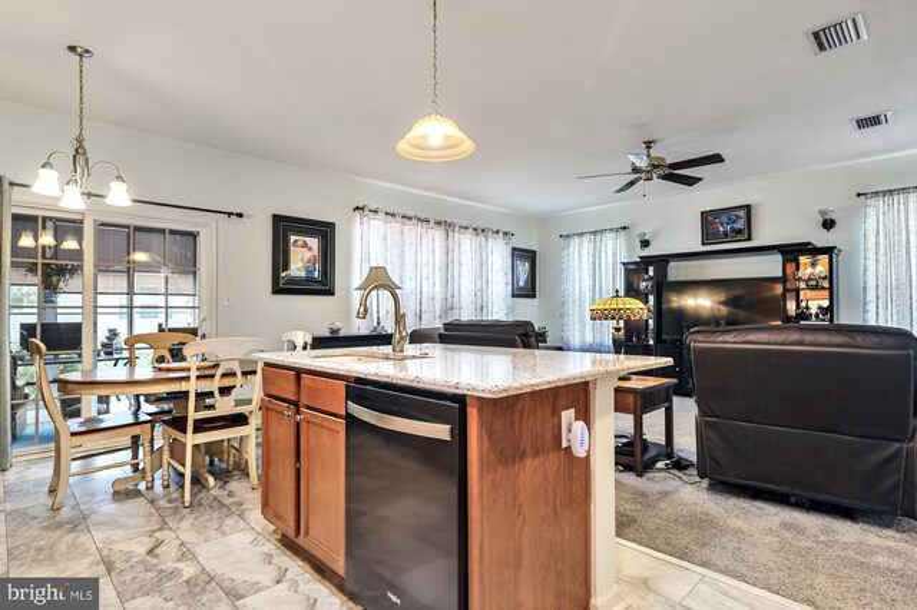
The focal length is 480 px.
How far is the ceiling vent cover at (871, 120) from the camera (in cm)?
402.3
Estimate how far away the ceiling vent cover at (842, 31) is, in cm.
273.4
